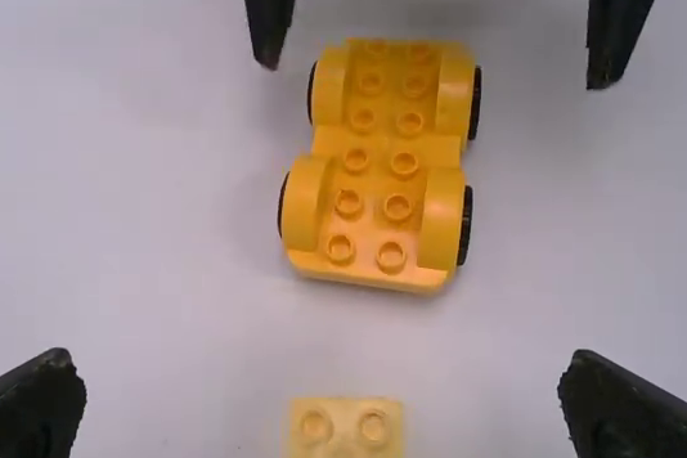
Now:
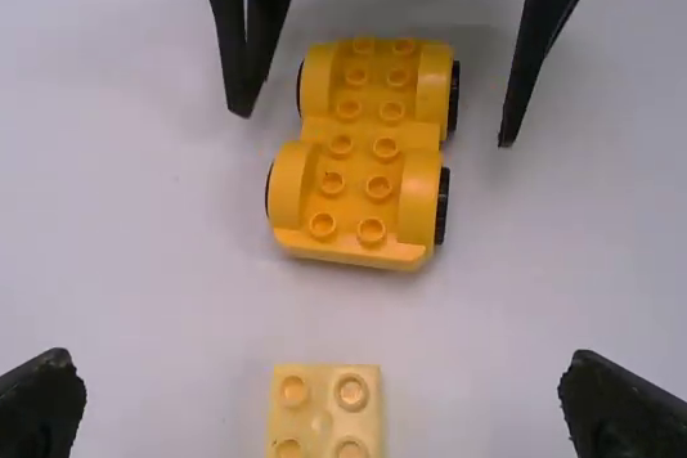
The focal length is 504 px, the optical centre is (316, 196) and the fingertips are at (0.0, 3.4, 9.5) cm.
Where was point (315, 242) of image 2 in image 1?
[332, 265]
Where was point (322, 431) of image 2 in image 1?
out of view
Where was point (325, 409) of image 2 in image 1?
[347, 446]
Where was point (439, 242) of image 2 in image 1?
[461, 263]
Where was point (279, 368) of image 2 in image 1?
[298, 402]
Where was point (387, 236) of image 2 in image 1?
[408, 260]
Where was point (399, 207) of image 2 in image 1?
[421, 231]
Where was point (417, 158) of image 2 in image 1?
[439, 177]
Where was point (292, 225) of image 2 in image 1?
[307, 247]
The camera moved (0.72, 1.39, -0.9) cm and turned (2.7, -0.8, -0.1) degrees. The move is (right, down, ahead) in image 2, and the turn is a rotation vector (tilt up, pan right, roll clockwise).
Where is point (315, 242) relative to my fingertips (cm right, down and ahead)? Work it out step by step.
Match in image 1: (332, 265)
Lens distortion: small
Corrected for the turn = (332, 265) rotated by (-2.7, 0.8, 0.1) degrees = (339, 289)
Disparity in y = 289 - 242 = 47 px
Pixels from centre = 289 - 196 = 93 px
Depth = (focal length · move down - pixels from centre · move ahead) / disparity = (504 · 1.39 - 93 · (-0.9)) / 47 = (700.56 - (-83.7)) / 47 = 784.26 / 47 = 16.7 cm
Right of the camera = (x - centre x) · depth / focal length = (315 - 316) · 16.7 / 504 = 0.0 cm
Down from the camera = (y - centre y) · depth / focal length = (242 - 196) · 16.7 / 504 = 1.5 cm
From the fingertips = (right, down, depth) - fingertips = (0.0, 1.5, 16.7) - (0.0, 3.4, 9.5) = (0.0, -1.9, 7.2) cm
Would the fingertips close on that exact spot? no
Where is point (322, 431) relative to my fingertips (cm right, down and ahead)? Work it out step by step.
Match in image 1: out of view, so can't triangulate
Depth ≈ 13.6 cm
Right of the camera = (x - centre x) · depth / focal length = (322 - 316) · 13.6 / 504 = 0.2 cm
Down from the camera = (y - centre y) · depth / focal length = (431 - 196) · 13.6 / 504 = 6.3 cm
From the fingertips = (right, down, depth) - fingertips = (0.2, 6.3, 13.6) - (0.0, 3.4, 9.5) = (0.2, 2.9, 4.1) cm
Would the fingertips close on that exact spot? no
